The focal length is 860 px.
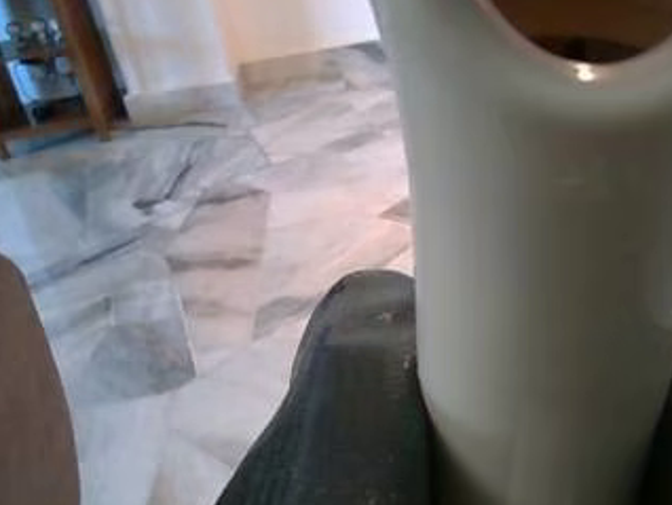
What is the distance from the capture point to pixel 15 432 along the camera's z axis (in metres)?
0.905

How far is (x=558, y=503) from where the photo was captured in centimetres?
7.0

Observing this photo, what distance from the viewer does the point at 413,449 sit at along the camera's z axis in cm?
6.9

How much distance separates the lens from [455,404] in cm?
6.9

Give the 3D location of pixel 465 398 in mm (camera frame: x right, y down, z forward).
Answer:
(10, 12, 68)

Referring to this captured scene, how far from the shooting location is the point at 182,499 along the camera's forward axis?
1170 millimetres

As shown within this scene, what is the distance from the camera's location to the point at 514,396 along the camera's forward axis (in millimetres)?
66

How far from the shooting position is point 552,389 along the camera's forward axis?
6.3cm

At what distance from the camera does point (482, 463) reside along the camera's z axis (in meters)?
0.071

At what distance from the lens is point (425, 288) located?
66 mm
